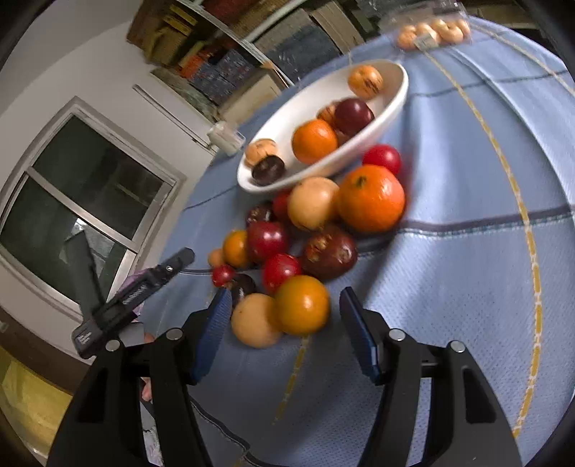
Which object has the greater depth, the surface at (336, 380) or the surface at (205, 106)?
Checking the surface at (336, 380) against the surface at (205, 106), the farther from the camera turns out to be the surface at (205, 106).
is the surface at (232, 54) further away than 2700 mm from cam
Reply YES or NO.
NO
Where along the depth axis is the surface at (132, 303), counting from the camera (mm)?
From the lens, the surface at (132, 303) is about 155 mm away.
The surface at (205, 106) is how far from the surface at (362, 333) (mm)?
The real-world distance between the surface at (362, 333) and the surface at (205, 106) is approximately 1891 mm.
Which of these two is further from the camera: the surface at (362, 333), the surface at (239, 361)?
Of the surface at (362, 333) and the surface at (239, 361), the one sitting further away is the surface at (239, 361).
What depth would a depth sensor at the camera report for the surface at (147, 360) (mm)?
By my estimate, the surface at (147, 360) is 62 mm from the camera.
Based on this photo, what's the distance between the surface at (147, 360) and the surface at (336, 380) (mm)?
The estimated distance from the surface at (336, 380) to the surface at (147, 360) is 102 mm.
